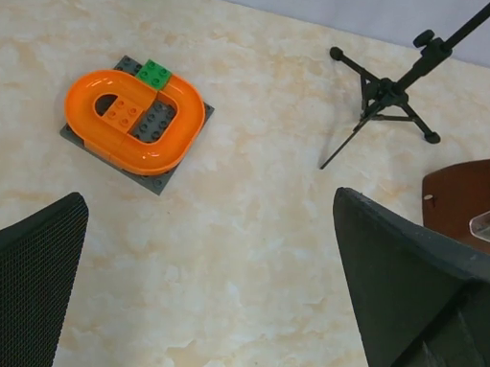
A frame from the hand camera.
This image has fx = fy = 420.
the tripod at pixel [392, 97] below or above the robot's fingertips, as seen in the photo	above
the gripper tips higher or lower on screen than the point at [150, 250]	higher
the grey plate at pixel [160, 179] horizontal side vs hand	left
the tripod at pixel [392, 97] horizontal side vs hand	right
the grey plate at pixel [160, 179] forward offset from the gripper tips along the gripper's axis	7.1 inches
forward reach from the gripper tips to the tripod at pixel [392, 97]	11.1 inches
